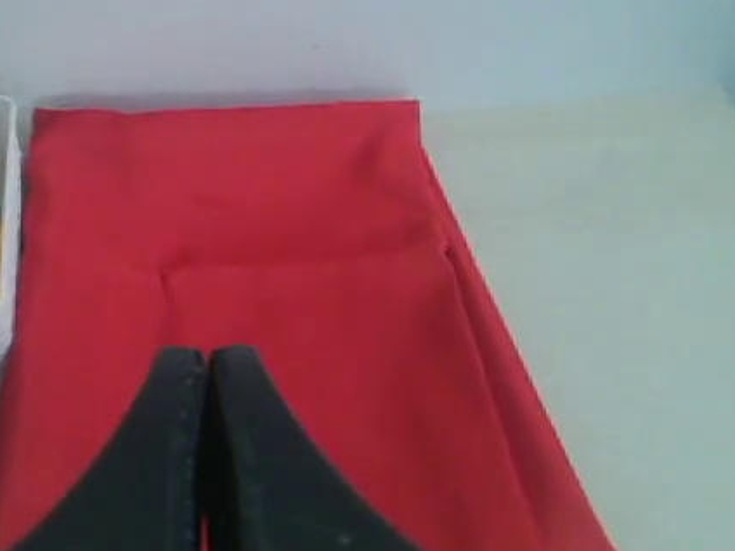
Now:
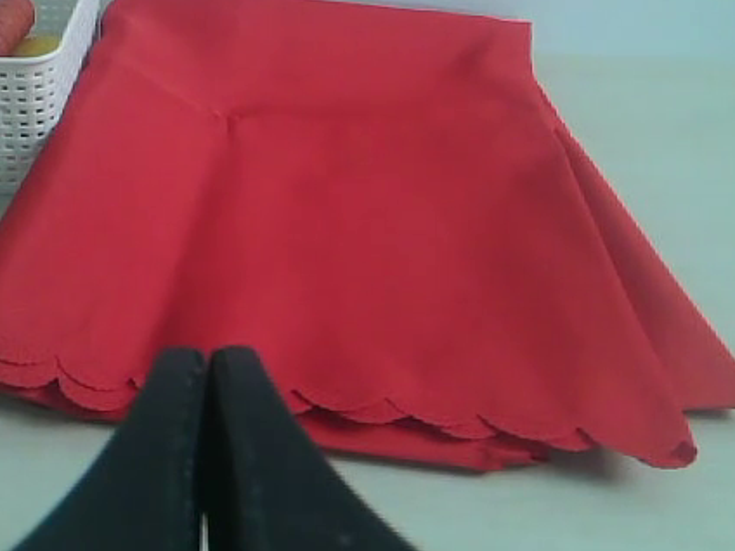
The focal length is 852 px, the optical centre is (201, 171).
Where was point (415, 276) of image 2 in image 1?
[340, 457]
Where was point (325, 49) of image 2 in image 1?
[237, 166]
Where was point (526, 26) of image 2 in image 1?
[415, 106]
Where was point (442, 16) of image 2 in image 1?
[339, 109]
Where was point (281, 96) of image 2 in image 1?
[204, 231]
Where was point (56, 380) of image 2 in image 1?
out of view
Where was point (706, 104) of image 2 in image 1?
[576, 165]
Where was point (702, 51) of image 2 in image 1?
[573, 94]
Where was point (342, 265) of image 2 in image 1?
hidden
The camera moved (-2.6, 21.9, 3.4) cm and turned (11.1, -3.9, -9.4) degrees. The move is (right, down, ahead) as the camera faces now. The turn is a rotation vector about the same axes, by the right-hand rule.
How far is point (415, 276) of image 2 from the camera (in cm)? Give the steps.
In image 1: (340, 457)
Lens distortion: small
Without the rotation = (340, 457) rotated by (-11.1, 3.9, 9.4) degrees = (348, 687)
Shift in y = 687 − 276 = 411 px
Pixels from centre = 687 − 171 = 516 px
Depth = (focal length × move down − pixels from centre × move ahead) / shift = (852 × 21.9 − 516 × 3.4) / 411 = (18658.8 − 1754.4) / 411 = 16904.4 / 411 = 41.1 cm
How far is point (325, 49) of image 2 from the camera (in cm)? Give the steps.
In image 1: (237, 166)
Lens distortion: small
Without the rotation = (237, 166) rotated by (-11.1, 3.9, 9.4) degrees = (283, 344)
Shift in y = 344 − 49 = 295 px
Pixels from centre = 344 − 171 = 173 px
Depth = (focal length × move down − pixels from centre × move ahead) / shift = (852 × 21.9 − 173 × 3.4) / 295 = (18658.8 − 588.2) / 295 = 18070.6 / 295 = 61.3 cm
